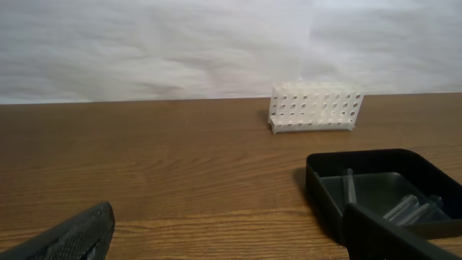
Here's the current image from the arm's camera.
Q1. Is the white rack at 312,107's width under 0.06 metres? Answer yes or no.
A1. no

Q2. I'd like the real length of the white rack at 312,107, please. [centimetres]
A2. 18.0

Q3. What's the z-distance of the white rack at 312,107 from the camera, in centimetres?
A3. 46.2

